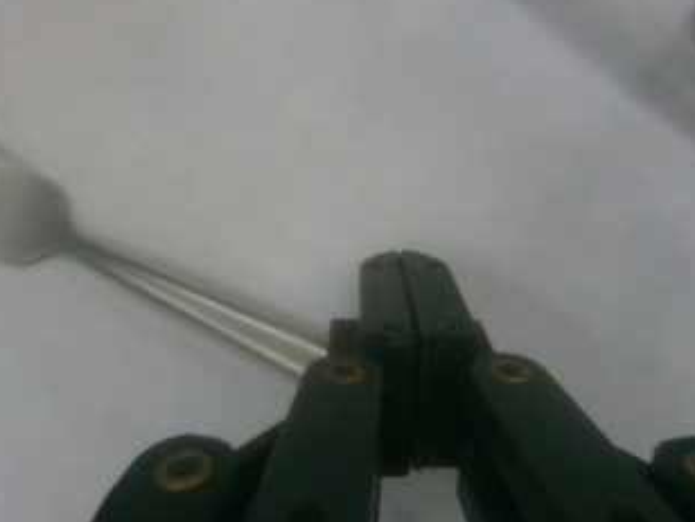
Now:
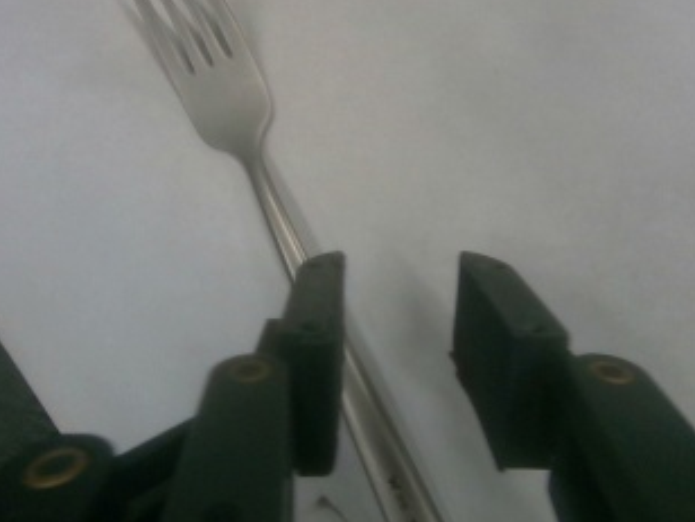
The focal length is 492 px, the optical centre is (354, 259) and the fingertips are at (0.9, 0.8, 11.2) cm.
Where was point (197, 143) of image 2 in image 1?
[7, 270]
